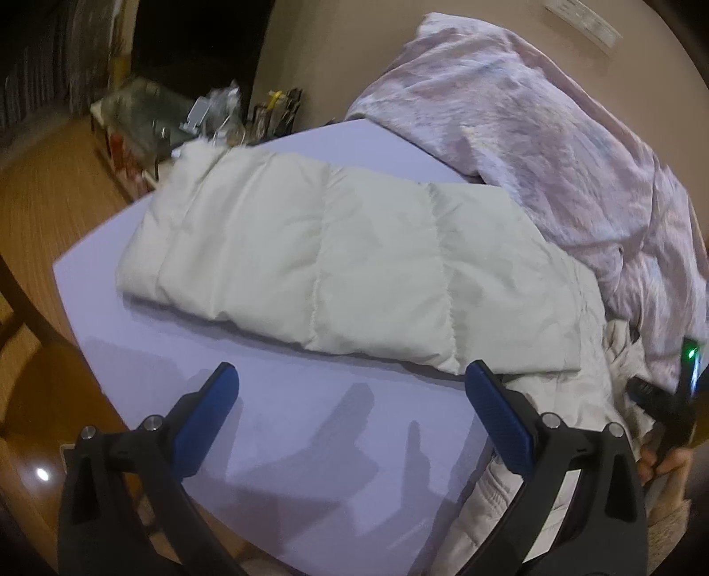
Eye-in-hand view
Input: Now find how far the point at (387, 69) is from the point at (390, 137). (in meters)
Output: Straight line: 0.216 m.
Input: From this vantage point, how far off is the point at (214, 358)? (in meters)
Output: It's roughly 0.132 m from the lens.
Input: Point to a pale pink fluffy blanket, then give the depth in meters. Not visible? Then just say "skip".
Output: (553, 132), 0.286 m
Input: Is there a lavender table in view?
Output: yes
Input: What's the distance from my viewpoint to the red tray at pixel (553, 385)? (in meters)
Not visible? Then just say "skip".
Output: skip
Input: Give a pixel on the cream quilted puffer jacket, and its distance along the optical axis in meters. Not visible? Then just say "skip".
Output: (336, 262), 0.170 m
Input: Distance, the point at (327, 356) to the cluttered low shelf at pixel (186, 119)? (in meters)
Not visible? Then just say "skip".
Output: Straight line: 0.718 m.
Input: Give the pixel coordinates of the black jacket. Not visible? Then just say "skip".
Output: skip
